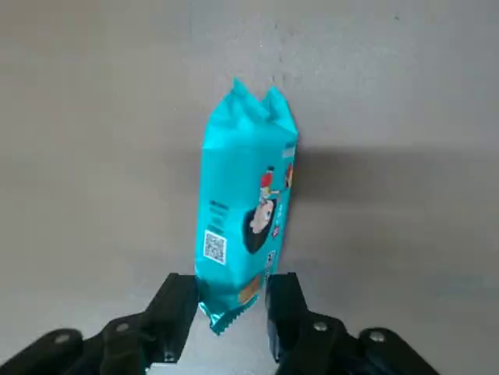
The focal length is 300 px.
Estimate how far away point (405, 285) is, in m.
0.186
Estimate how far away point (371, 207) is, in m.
0.179
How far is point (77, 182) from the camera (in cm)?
21.4
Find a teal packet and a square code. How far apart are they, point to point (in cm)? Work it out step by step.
Teal packet: at (244, 187), depth ≈ 14.0 cm
Square code: at (214, 247), depth ≈ 15.3 cm
Offset across the image ≈ 3.4 cm
Depth offset = 15.3 − 14.0 = 1.3 cm
Total distance = √(offset across the image² + depth offset²) = √(3.4² + 1.3²) = 3.6 cm
